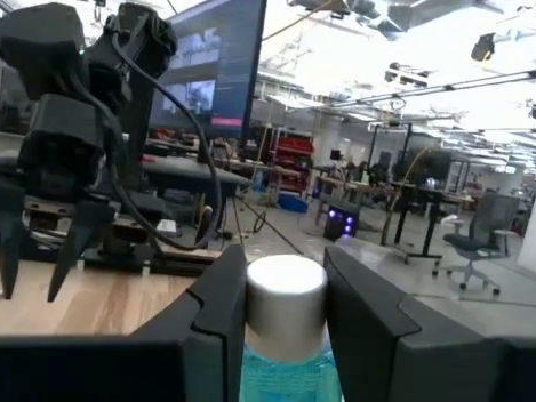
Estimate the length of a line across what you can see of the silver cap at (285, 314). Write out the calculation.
True size ≈ 2.6 cm
Edges: (285, 359), (287, 255)
Apparent size = √((287 - 285)² + (359 - 255)²) = 104 px
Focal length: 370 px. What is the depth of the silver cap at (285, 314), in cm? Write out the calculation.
Distance from the camera = focal length × true size / apparent size = 370 × 2.6 / 104 = 9.2 cm
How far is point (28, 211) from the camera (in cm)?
30.3
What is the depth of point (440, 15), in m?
4.002
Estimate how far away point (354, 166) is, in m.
5.826
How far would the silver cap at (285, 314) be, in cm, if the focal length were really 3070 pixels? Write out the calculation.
Distance from the camera = focal length × true size / apparent size = 3070 × 2.6 / 104 = 76.8 cm
